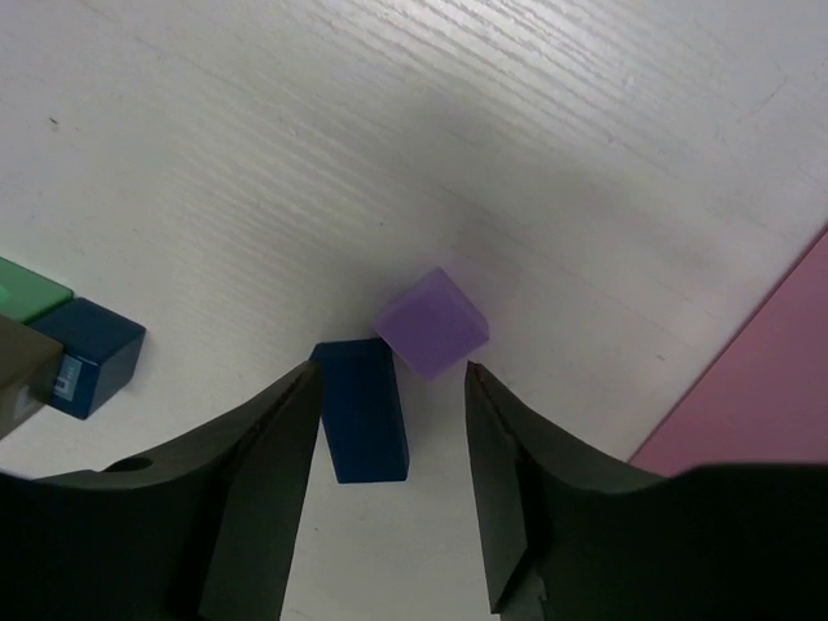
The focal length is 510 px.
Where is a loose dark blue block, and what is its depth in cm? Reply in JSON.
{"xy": [361, 408], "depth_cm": 19.4}
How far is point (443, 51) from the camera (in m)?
0.153
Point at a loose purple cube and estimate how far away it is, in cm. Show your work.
Position in the image: (432, 324)
Endpoints: (398, 356), (467, 297)
Size in the image = √((467 - 398)² + (356 - 297)²) = 91 px
True size ≈ 3.2 cm
Depth = focal length · true size / size in the image = 510 · 3.2 / 91 = 17.9 cm
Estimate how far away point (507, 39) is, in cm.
15.1
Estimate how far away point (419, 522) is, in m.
0.234
